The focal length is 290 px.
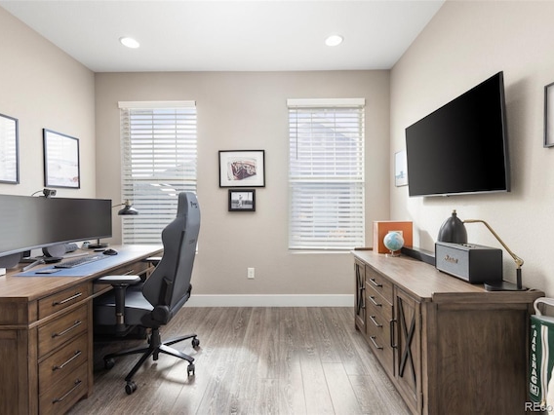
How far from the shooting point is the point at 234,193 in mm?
3453

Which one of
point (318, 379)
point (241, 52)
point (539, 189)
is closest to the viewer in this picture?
point (539, 189)

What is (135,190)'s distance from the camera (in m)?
3.50

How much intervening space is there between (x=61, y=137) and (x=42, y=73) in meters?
0.60

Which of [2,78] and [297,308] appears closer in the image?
[2,78]

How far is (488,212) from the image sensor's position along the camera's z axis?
6.07ft

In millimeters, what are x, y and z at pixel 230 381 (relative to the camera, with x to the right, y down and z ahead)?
(-327, 1225, 2028)

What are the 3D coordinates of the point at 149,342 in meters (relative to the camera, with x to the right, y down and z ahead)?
(-1.00, 1.06, 2.26)

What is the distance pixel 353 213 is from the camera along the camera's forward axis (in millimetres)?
3498

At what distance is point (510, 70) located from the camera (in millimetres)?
1670

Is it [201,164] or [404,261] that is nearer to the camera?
[404,261]

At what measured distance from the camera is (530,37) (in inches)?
60.0

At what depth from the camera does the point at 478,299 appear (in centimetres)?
141

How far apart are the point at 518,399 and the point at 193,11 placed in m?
3.32

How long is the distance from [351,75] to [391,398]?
3222mm

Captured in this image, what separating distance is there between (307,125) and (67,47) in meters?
2.62

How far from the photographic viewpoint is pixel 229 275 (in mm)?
3473

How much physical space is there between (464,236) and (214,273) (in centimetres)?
262

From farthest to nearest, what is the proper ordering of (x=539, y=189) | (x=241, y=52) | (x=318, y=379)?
(x=241, y=52), (x=318, y=379), (x=539, y=189)

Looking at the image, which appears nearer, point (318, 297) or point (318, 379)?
point (318, 379)

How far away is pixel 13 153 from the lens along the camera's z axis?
236 centimetres

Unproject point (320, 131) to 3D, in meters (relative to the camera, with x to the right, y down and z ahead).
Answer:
(0.52, -0.92, 3.48)

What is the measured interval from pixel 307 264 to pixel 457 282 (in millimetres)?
1983
